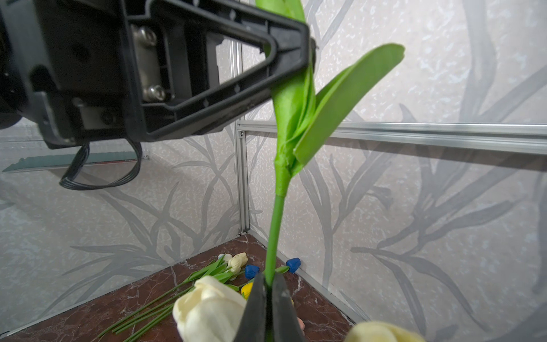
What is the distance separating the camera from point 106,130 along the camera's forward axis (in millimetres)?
93

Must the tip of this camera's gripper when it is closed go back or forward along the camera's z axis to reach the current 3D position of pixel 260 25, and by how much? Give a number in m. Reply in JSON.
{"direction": "back", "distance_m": 0.017}

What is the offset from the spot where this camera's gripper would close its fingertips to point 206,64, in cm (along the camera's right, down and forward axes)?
(-3.3, -10.7, 1.3)

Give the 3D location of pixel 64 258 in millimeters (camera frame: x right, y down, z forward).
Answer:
(-534, 213, 507)

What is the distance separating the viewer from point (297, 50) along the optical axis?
0.075m

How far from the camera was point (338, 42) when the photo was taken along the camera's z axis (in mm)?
395

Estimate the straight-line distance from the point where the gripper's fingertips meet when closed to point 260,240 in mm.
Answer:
659

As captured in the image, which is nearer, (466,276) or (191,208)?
(466,276)

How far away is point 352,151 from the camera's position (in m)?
0.412

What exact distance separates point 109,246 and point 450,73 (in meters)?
0.845

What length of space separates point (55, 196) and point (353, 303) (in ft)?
2.541

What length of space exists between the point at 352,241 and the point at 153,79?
47.4 centimetres

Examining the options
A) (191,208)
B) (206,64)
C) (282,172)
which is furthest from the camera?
(191,208)

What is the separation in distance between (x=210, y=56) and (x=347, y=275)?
0.519 m

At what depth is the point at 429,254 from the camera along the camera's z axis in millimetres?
331

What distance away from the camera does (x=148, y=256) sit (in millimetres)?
629

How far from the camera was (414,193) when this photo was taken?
335 mm

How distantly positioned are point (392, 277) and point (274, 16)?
47.2 centimetres

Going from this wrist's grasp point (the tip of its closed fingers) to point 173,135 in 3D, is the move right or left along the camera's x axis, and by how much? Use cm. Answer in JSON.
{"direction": "left", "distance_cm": 4.4}

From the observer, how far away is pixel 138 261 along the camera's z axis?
614 mm

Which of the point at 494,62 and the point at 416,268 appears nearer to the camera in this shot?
the point at 494,62

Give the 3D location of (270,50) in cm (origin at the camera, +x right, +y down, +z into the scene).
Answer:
(0.2, -5.0, 8.4)

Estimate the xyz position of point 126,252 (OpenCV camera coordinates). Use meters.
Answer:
(-0.429, 0.228, 0.588)

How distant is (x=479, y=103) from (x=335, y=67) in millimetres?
240

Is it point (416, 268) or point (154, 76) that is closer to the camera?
point (154, 76)

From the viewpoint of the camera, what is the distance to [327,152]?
0.460 m

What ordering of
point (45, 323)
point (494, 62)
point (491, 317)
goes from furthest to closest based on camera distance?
point (45, 323), point (491, 317), point (494, 62)
